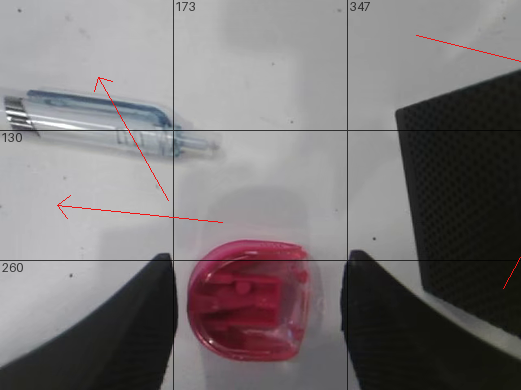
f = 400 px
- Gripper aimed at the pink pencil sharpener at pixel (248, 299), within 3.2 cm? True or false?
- true
